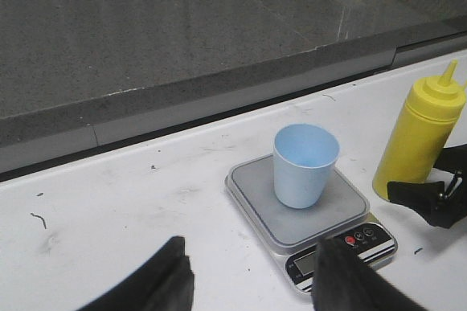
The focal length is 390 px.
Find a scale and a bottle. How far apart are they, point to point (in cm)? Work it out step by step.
Scale: at (314, 233), depth ≈ 45.6 cm
Bottle: at (419, 137), depth ≈ 46.3 cm
Offset across the image ≈ 16.6 cm
Depth offset = 46.3 - 45.6 = 0.7 cm
Distance = √(offset across the image² + depth offset²) = √(16.6² + 0.7²) = 16.6 cm
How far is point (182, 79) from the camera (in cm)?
56.3
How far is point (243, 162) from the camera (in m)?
0.584
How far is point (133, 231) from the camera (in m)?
0.486
